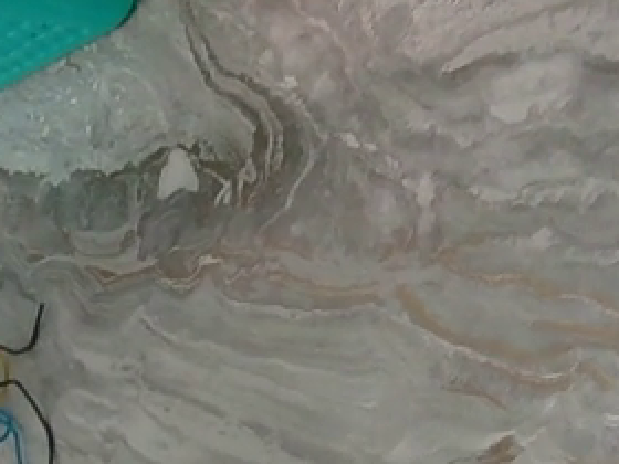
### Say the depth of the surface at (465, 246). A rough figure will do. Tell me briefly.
About 23 centimetres.

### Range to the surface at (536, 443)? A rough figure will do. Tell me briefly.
Depth: 21 centimetres.

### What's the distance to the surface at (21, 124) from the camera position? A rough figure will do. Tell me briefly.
39 centimetres or so.

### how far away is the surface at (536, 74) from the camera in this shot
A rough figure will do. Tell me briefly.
Roughly 22 centimetres from the viewpoint.

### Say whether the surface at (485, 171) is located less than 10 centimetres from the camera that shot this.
No.

